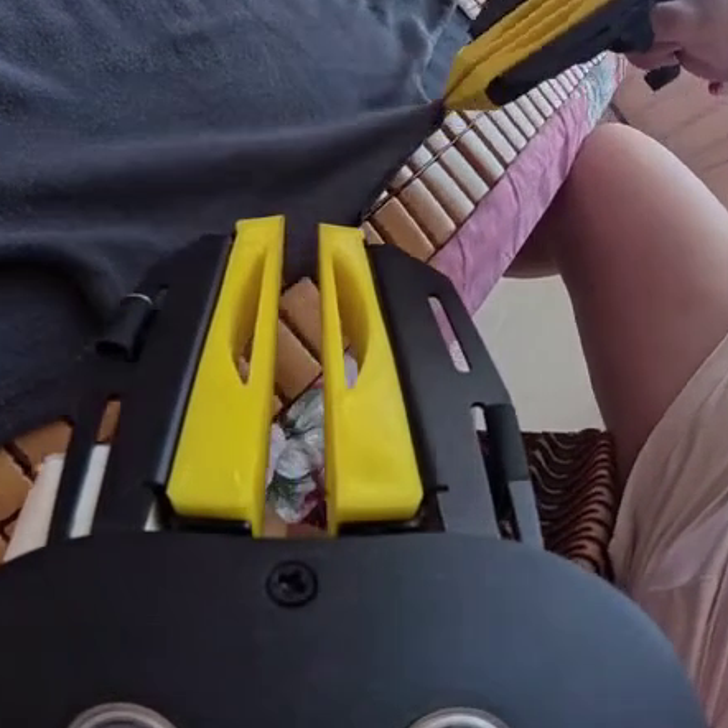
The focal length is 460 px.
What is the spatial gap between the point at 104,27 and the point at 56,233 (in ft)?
0.332

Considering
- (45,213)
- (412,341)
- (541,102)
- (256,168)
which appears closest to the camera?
(412,341)

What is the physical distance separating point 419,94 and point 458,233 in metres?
0.085

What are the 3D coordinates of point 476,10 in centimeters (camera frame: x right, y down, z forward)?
(10.0, -27.0, 28.9)

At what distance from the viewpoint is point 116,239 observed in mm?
147

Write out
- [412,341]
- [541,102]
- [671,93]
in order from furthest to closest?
[671,93]
[541,102]
[412,341]

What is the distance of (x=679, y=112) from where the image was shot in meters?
1.282

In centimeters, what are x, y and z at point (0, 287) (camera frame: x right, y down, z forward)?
(-12.2, -1.8, 12.6)

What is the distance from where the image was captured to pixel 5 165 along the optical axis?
0.411ft

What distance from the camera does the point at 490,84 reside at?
165 millimetres

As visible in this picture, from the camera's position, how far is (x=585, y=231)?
0.355m

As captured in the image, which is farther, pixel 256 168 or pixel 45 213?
pixel 256 168

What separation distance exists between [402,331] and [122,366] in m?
0.053

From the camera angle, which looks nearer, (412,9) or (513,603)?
(513,603)

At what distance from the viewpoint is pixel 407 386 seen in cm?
8.4

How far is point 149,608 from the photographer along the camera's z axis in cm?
5.1

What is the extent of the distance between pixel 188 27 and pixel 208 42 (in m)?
0.013

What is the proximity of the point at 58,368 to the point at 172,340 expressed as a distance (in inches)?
3.33

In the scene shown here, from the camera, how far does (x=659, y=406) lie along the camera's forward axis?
29.2 centimetres

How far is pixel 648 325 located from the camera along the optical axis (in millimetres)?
307

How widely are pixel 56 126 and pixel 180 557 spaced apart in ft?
0.547

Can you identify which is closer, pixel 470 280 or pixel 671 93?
pixel 470 280

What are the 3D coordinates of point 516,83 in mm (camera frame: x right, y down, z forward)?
(66, -110, 161)
